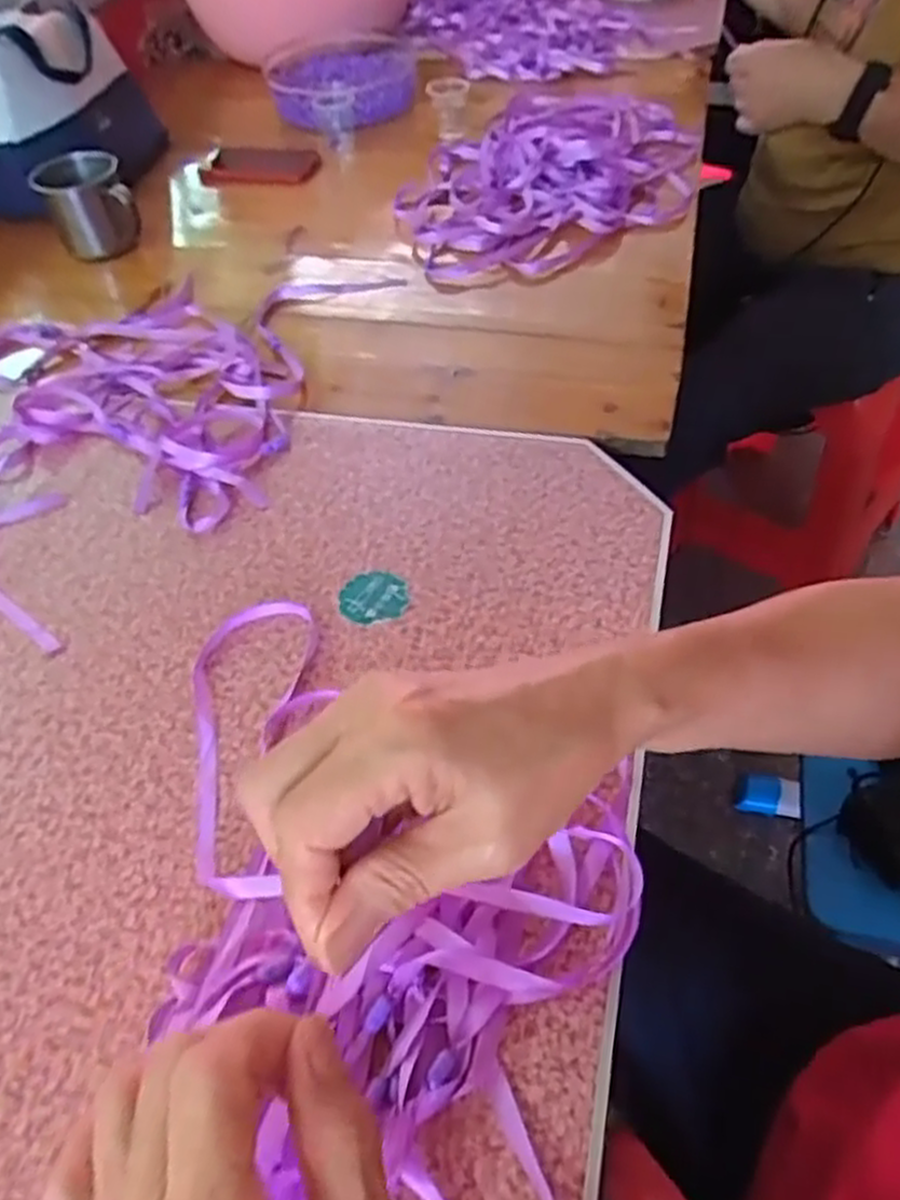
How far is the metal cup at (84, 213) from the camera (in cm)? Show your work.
Endpoints: (64, 153), (108, 260)
Physical span ≈ 12.2 cm
Span in pixels = √((108 - 64)² + (260 - 153)²) = 116 px
Focal length ≈ 810 px
Depth = focal length × physical span / span in pixels = 810 × 12.2 / 116 = 85.2 cm
